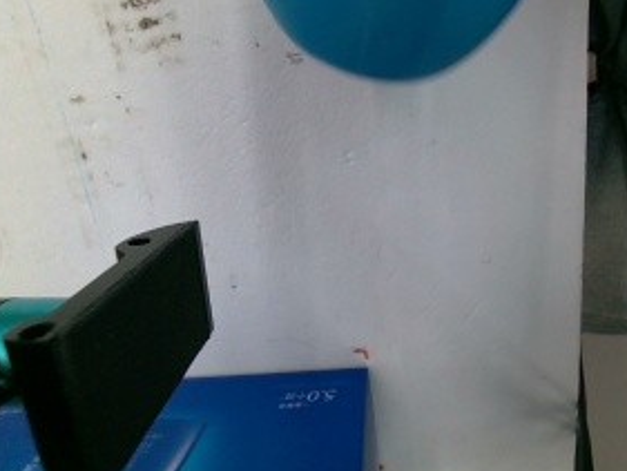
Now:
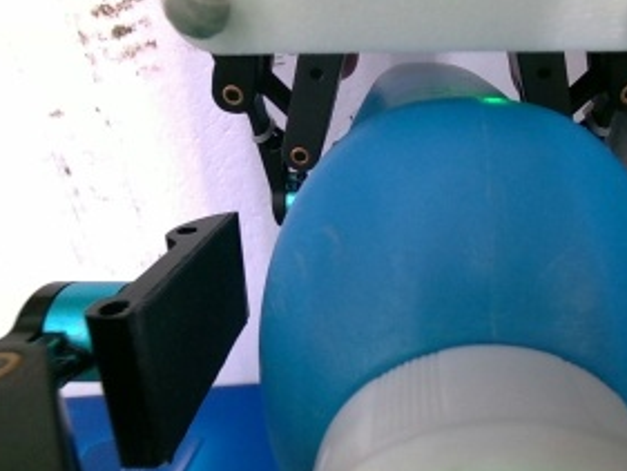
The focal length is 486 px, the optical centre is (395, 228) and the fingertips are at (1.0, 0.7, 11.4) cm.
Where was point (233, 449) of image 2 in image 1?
[238, 435]
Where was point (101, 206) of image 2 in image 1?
[114, 191]
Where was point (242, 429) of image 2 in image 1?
[246, 416]
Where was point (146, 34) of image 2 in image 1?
[171, 27]
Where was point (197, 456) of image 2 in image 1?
[200, 440]
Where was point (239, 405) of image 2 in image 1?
[247, 395]
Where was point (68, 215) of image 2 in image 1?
[80, 199]
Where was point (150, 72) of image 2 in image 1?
[173, 63]
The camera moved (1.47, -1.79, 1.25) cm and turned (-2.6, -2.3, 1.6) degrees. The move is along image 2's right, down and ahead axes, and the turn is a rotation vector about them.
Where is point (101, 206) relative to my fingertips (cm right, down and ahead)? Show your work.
Same point in image 1: (114, 191)
Lens distortion: small
Corrected for the turn = (114, 191) rotated by (2.6, 2.3, -1.6) degrees = (137, 177)
Shift in x = 137 - 101 = 36 px
Pixels from centre = 137 - 395 = -258 px
Depth = (focal length · move right - pixels from centre · move ahead) / shift = (486 · 1.47 - (-258) · 1.25) / 36 = (714.42 - (-322.5)) / 36 = 1036.92 / 36 = 28.8 cm
Right of the camera = (x - centre x) · depth / focal length = (101 - 395) · 28.8 / 486 = -17.4 cm
Down from the camera = (y - centre y) · depth / focal length = (206 - 228) · 28.8 / 486 = -1.3 cm
Offset = (right, down, depth) - fingertips = (-17.4, -1.3, 28.8) - (1.0, 0.7, 11.4) = (-18.4, -2.0, 17.4) cm
Is that point where the fingertips would close? no
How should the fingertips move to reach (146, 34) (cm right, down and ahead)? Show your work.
Same point in image 1: (171, 27)
Lens distortion: small
Corrected for the turn = (171, 27) rotated by (2.6, 2.3, -1.6) degrees = (184, 11)
Shift in x = 184 - 146 = 38 px
Pixels from centre = 184 - 395 = -211 px
Depth = (focal length · move right - pixels from centre · move ahead) / shift = (486 · 1.47 - (-211) · 1.25) / 38 = (714.42 - (-263.75)) / 38 = 978.17 / 38 = 25.7 cm
Right of the camera = (x - centre x) · depth / focal length = (146 - 395) · 25.7 / 486 = -13.2 cm
Down from the camera = (y - centre y) · depth / focal length = (34 - 228) · 25.7 / 486 = -10.3 cm
Offset = (right, down, depth) - fingertips = (-13.2, -10.3, 25.7) - (1.0, 0.7, 11.4) = (-14.2, -11.0, 14.3) cm
Is that point where the fingertips would close? no
